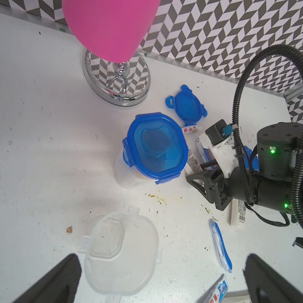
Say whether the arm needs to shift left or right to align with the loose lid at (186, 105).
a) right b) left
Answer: a) right
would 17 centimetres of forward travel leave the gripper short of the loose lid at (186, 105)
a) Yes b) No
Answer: a) Yes
